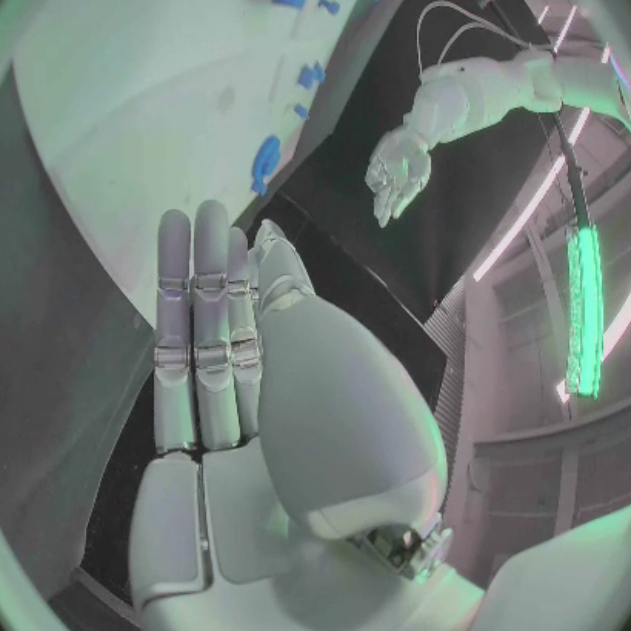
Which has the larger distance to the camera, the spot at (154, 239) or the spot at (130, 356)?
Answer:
The spot at (130, 356) is further.
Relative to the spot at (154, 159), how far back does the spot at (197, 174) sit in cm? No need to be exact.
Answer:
The gap is 6 cm.
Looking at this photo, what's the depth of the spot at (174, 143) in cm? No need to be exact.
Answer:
Estimated at 11 cm.
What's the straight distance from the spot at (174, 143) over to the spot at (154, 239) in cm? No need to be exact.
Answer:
~7 cm
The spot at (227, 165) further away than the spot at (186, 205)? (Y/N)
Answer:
Y.
